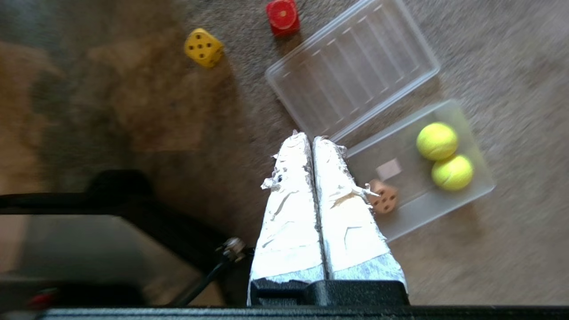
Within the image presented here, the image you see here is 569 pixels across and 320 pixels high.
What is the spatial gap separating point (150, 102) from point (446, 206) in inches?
23.25

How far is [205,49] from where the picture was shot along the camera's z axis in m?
0.49

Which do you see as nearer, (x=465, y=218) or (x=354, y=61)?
(x=354, y=61)

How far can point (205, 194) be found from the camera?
0.59 m

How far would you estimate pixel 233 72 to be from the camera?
1.774 feet

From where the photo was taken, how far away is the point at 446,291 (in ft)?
2.04

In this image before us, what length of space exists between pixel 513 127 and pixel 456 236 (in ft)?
0.79

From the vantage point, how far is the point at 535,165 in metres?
0.56

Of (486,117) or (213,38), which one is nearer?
(213,38)

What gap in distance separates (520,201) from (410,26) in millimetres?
414

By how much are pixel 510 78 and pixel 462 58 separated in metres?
0.10

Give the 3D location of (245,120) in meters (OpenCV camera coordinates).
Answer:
(-0.079, -0.081, 0.558)

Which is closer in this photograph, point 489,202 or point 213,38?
point 213,38

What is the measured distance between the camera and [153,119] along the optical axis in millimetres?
566

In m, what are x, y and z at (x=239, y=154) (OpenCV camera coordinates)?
(-0.093, -0.014, 0.573)

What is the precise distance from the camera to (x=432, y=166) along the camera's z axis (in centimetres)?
53.9

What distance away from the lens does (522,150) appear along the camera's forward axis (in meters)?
0.55
